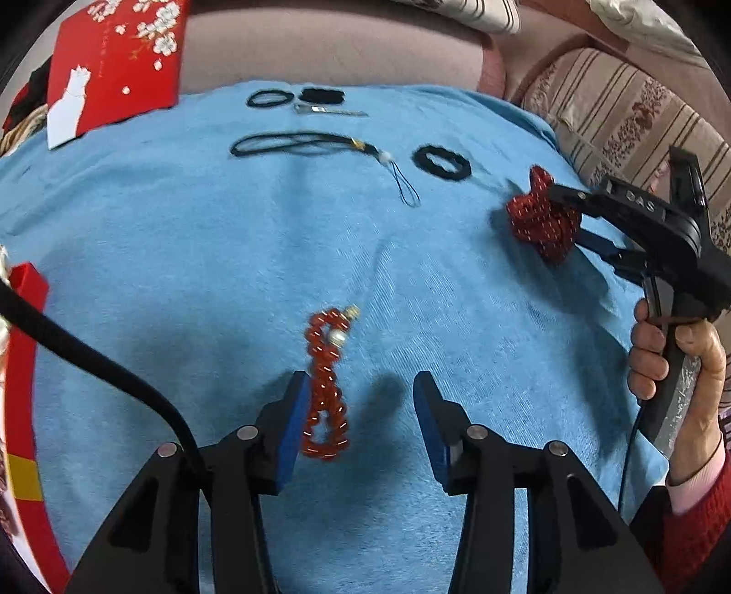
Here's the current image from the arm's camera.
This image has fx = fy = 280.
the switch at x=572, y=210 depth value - Not found.
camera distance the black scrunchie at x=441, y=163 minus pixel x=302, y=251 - 0.085 m.
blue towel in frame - Yes.
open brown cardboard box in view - No.
